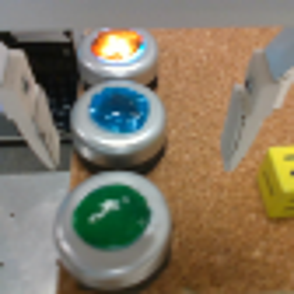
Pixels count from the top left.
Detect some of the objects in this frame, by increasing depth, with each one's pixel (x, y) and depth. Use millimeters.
- green button: [113, 215], 200 mm
- yellow cube: [278, 166], 236 mm
- blue button: [120, 110], 252 mm

